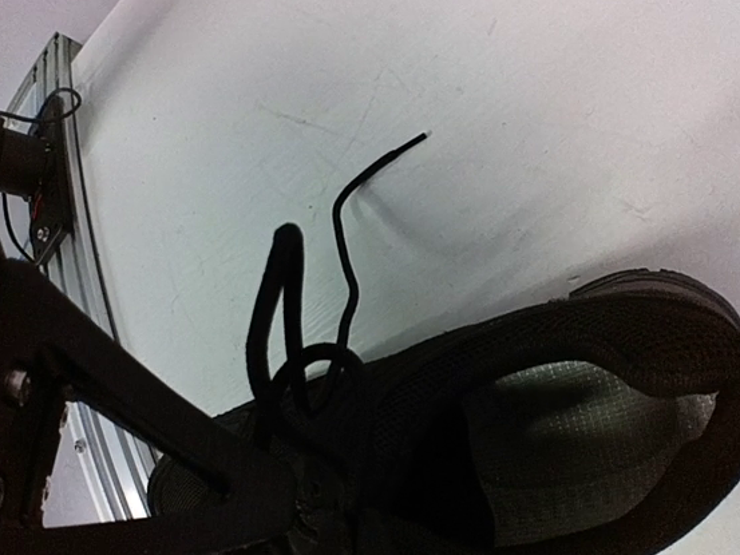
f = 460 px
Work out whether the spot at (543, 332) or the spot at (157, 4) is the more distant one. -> the spot at (157, 4)
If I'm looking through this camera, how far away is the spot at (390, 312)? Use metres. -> about 0.22 metres
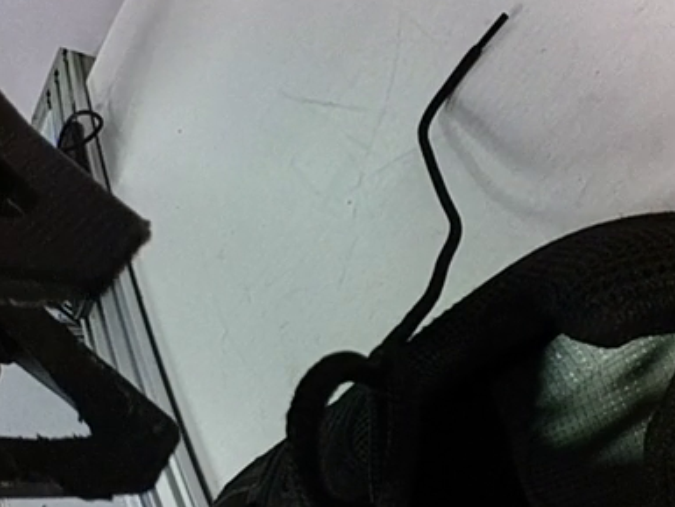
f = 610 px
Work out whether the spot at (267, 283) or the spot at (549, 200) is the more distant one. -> the spot at (267, 283)
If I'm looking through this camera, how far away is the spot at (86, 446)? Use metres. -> about 0.10 metres
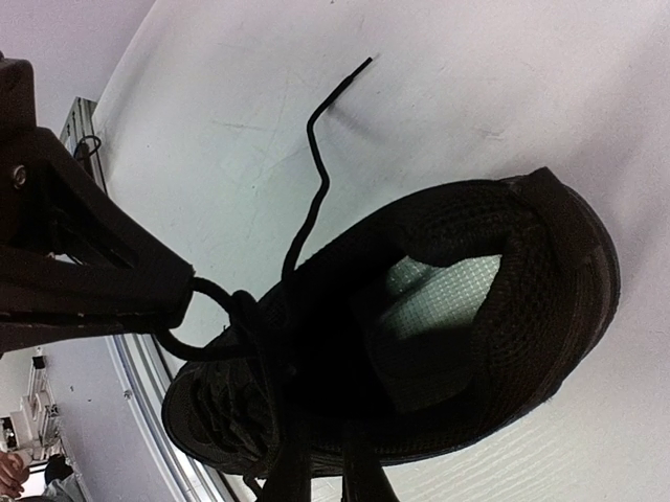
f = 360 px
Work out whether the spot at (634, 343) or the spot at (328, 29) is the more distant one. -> the spot at (328, 29)
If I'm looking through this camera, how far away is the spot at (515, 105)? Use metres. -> about 0.16 metres
